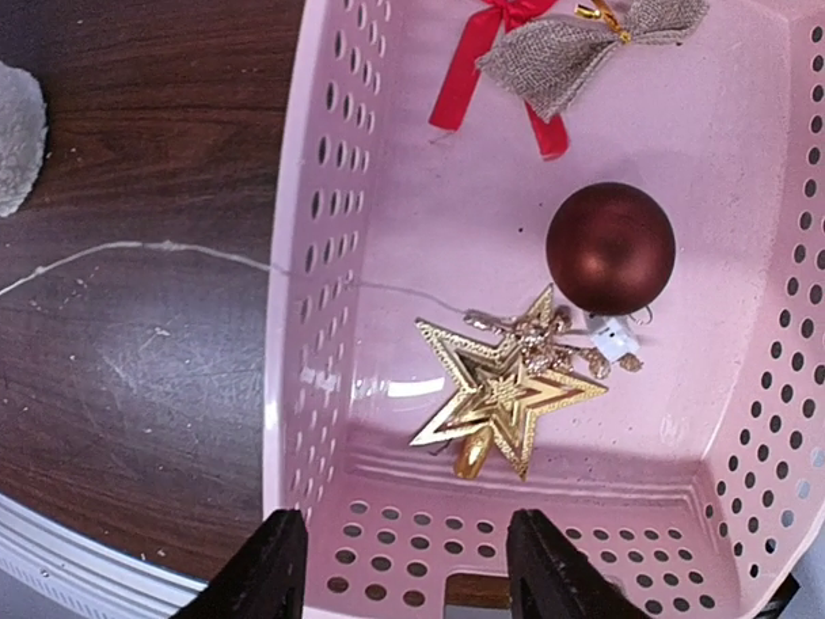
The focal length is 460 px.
Which is nearer to bumping into the bottom border of the picture: the small white tag seen at (611, 334) or the red bauble? Format: JSON
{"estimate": "the small white tag"}

Which side of the photo, top or bottom, should a crop start from so that the small white tag seen at (611, 334) disappears before the red bauble? Format: JSON
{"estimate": "bottom"}

To tow the small white tag seen at (611, 334) closer to the centre of the photo, which side of it should the rope be tied to, right or left? Format: JSON
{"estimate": "left"}

If the small white tag seen at (611, 334) were shoved to the left across the picture, would it head toward the middle or the edge? Format: JSON
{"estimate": "the middle"}

